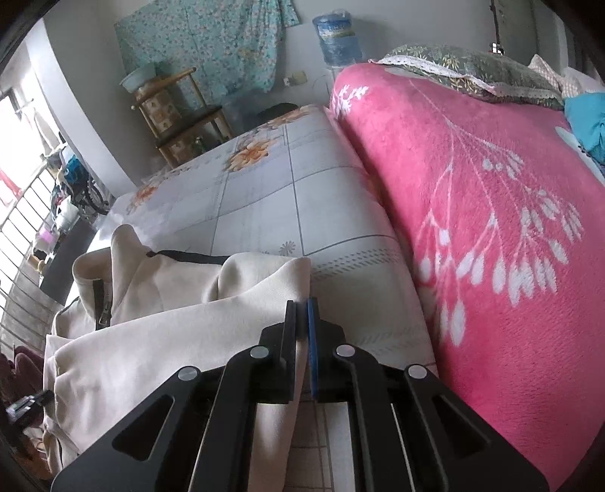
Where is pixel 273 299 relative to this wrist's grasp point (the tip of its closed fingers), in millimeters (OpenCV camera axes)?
(-18, -5, 17)

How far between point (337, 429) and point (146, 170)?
185.7 cm

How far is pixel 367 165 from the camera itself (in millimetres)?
254

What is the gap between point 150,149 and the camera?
1.391 meters

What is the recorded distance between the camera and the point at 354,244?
0.167m

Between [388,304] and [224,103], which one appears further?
[224,103]

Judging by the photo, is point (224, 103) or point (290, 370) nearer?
point (290, 370)

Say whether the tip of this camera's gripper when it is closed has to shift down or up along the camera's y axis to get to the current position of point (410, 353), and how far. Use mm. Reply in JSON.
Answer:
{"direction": "down", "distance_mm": 21}

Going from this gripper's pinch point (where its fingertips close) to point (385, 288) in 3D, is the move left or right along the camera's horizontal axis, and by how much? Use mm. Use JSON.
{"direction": "right", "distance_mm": 54}

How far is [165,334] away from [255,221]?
0.450ft

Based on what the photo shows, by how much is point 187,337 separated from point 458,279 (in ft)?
0.615

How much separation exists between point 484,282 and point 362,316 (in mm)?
81

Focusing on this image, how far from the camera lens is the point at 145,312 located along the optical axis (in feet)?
0.636

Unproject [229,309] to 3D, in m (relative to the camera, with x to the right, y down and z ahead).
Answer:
(-0.049, 0.041, 0.156)

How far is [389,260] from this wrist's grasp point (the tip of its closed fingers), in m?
0.072

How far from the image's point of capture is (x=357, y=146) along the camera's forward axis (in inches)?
11.29

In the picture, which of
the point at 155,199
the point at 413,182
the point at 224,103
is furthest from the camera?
the point at 224,103

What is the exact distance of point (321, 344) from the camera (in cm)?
8.4

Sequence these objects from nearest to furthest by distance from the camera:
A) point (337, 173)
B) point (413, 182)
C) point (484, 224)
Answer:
point (484, 224)
point (413, 182)
point (337, 173)

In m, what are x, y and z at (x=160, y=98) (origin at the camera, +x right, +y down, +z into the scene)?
(-0.982, -1.074, 1.165)

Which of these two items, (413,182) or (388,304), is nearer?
(388,304)

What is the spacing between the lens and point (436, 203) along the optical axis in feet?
0.502

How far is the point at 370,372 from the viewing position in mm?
65

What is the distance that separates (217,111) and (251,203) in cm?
105.3

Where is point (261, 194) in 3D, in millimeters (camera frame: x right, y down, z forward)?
(-43, -63, 254)

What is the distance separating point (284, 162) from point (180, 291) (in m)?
0.193

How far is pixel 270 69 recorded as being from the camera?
1.245 meters
